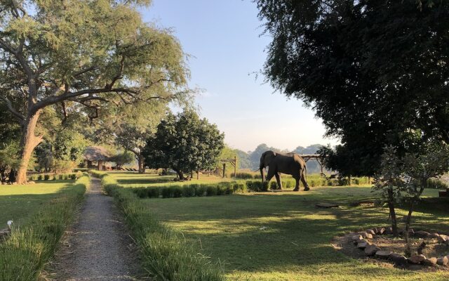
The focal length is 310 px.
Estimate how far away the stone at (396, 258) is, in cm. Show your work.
Opposite edges: (389, 255), (407, 263)
Real span ≈ 31.6 cm
Span in the image = √((407 − 389)² + (263 − 255)²) = 20 px
Depth = focal length × real span ÷ span in the image = 310 × 31.6 ÷ 20 = 489.8 cm
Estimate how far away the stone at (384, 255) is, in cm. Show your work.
Opposite edges: (375, 252), (392, 253)
Real span ≈ 28.8 cm
Span in the image = √((392 − 375)² + (253 − 252)²) = 17 px
Depth = focal length × real span ÷ span in the image = 310 × 28.8 ÷ 17 = 525.2 cm
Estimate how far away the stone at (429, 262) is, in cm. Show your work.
Opposite edges: (422, 262), (436, 261)
Real span ≈ 22.6 cm
Span in the image = √((436 − 422)² + (262 − 261)²) = 14 px
Depth = focal length × real span ÷ span in the image = 310 × 22.6 ÷ 14 = 500.4 cm
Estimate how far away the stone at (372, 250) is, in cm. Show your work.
Opposite edges: (364, 249), (379, 249)
Real span ≈ 27.4 cm
Span in the image = 379 − 364 = 15 px
Depth = focal length × real span ÷ span in the image = 310 × 27.4 ÷ 15 = 566.3 cm
